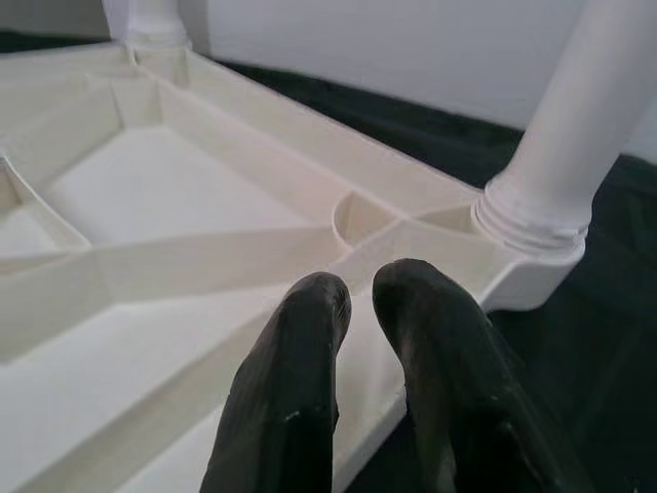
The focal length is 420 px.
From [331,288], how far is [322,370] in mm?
21

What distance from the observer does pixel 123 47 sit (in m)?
0.370

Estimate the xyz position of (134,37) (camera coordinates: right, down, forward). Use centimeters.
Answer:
(-17.4, -18.3, 37.2)

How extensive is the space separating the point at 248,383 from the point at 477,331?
0.037 meters

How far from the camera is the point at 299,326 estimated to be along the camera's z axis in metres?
0.069

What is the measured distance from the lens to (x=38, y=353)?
0.152m

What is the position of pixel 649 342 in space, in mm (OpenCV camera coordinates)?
(161, 51, 206)

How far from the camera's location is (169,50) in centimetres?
37.3

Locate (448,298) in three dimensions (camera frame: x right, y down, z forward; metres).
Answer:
(0.022, 0.010, 0.074)

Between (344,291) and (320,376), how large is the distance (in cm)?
2.6

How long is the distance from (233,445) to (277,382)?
10 millimetres

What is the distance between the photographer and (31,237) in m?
0.200

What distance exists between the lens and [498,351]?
6.3 cm

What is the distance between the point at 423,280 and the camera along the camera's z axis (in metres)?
0.080

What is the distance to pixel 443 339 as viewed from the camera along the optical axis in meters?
0.067

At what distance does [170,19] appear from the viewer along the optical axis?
0.363 meters

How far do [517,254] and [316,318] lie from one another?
143 mm
